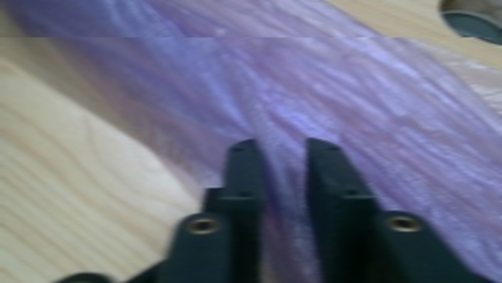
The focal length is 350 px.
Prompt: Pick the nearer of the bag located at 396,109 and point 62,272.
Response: Point 62,272.

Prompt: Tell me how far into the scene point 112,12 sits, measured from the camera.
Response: Maybe 16.1 centimeters.

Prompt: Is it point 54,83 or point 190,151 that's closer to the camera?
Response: That's point 190,151.

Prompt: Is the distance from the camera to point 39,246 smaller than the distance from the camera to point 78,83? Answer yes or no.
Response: yes

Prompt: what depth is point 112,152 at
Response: Somewhere near 13.2 centimeters.

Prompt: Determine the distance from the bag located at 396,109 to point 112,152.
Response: Straight line: 11.5 centimeters.

